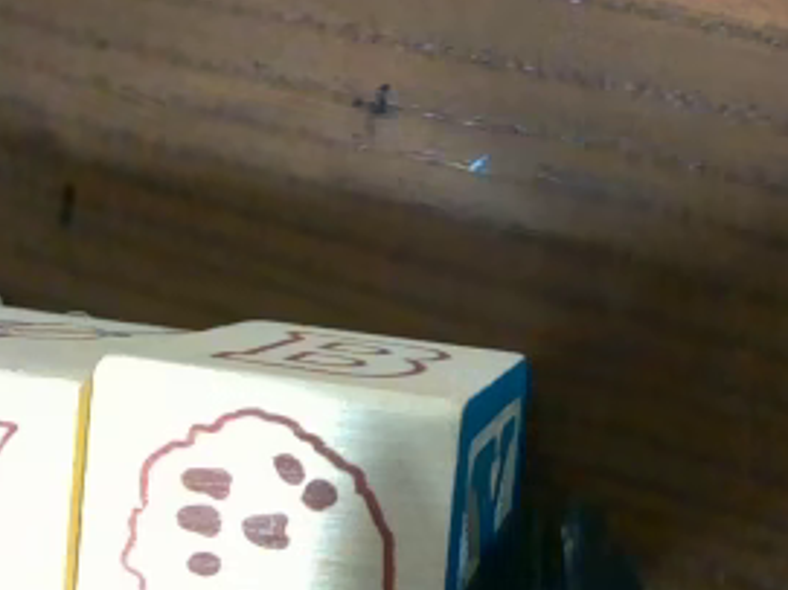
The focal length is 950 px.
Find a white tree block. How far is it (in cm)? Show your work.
Position in the image: (309, 449)
Opposite edges: (81, 520), (475, 557)
Apparent span = √((475 - 81)² + (557 - 520)²) = 396 px
Actual span ≈ 3.1 cm
Distance = focal length · actual span / apparent span = 950 · 3.1 / 396 = 7.4 cm
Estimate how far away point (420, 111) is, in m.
0.101
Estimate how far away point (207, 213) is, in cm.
10.4
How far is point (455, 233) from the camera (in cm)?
10.0
